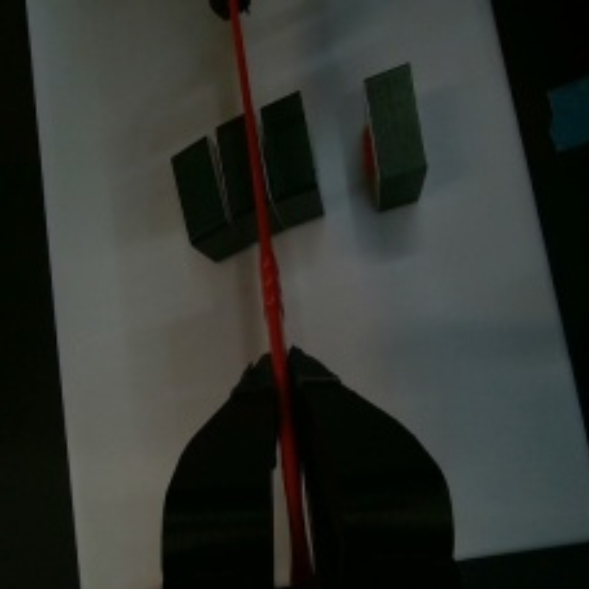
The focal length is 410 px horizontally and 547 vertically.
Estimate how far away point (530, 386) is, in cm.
18.9
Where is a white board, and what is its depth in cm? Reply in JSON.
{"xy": [440, 311], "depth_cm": 20.1}
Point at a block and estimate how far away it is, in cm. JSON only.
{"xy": [396, 133], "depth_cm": 17.5}
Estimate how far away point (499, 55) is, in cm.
20.1
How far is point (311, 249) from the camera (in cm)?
21.8
